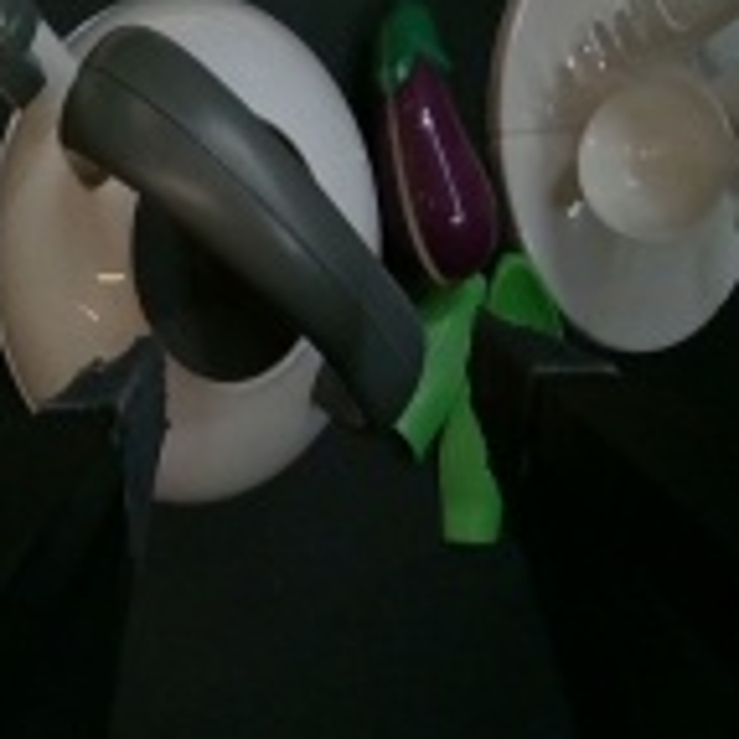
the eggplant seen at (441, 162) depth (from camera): 29.5cm
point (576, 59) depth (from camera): 35.0cm
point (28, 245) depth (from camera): 22.9cm
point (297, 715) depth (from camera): 32.7cm
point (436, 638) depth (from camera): 35.2cm
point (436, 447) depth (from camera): 34.9cm
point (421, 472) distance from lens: 34.6cm
